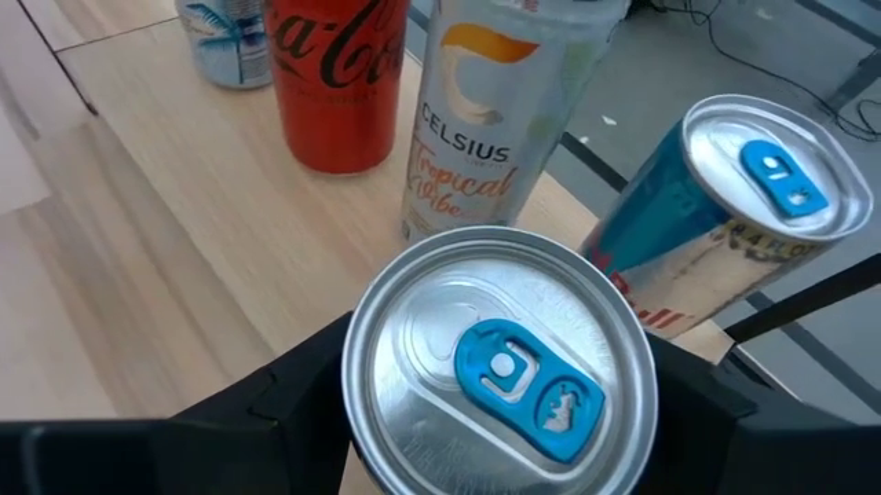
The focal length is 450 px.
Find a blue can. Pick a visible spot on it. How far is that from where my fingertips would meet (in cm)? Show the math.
Where the fingertips would meet: pixel (480, 326), depth ≈ 10.9 cm
Blue can: pixel (744, 206), depth ≈ 11.4 cm
Forward = object depth − fingertip depth = 11.4 − 10.9 = 0.5 cm
Right of the fingertips ≈ 6.8 cm
Down from the fingertips ≈ -3.0 cm
Total distance = √(forward² + right² + down²) = √(0.5² + 6.8² + (-3.0)²) = 7.4 cm
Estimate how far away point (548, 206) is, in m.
0.281
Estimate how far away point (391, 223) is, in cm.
25.4
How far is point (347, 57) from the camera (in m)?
0.196
